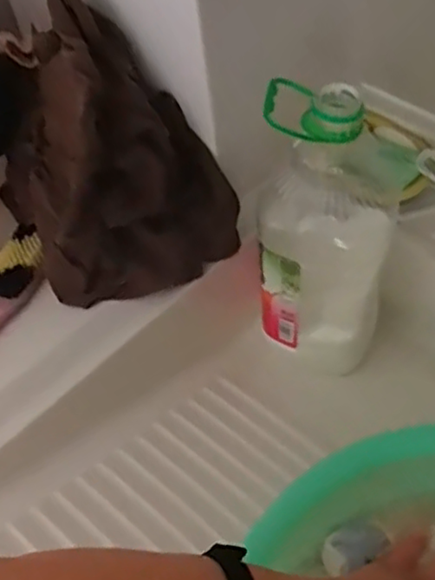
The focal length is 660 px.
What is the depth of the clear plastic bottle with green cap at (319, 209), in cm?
60.4
